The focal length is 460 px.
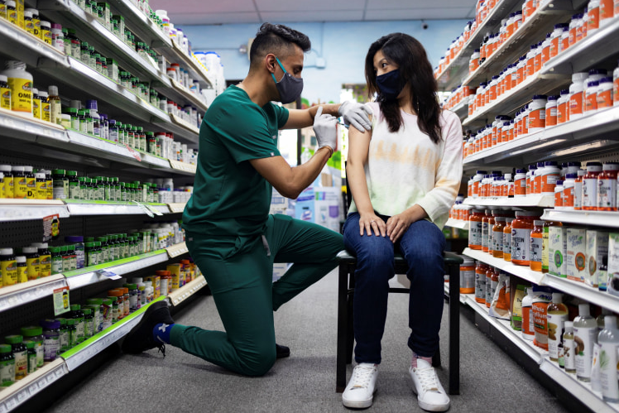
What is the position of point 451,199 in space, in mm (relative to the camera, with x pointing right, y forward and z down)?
(631, 2045, -33)

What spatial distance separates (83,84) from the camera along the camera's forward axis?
8.05 feet

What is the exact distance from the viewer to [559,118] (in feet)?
6.63

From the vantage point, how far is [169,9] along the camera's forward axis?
7.17 m

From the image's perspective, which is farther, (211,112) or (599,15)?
(211,112)

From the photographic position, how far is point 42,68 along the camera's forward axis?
2.06m

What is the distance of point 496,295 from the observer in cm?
279

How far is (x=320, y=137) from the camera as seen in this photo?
7.25 feet

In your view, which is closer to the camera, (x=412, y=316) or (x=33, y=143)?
(x=412, y=316)

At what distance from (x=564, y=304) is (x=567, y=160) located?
127 cm

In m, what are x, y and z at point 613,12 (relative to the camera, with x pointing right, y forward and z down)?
(1.05, 1.58, -0.67)

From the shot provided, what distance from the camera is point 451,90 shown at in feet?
17.2

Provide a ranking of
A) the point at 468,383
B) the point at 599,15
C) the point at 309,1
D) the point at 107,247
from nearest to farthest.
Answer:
the point at 599,15
the point at 468,383
the point at 107,247
the point at 309,1

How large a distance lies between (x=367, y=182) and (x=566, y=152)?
1.26 meters

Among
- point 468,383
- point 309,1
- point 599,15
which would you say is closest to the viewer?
point 599,15

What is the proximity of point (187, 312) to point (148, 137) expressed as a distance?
1394 mm

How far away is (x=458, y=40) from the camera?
432 cm

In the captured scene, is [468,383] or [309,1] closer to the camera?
[468,383]

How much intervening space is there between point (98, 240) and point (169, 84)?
1.43 m

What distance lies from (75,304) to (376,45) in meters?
1.94

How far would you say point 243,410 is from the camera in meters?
1.80

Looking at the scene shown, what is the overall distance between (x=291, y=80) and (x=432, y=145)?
74cm

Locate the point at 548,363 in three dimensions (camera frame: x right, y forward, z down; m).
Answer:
(0.99, 1.91, 0.65)
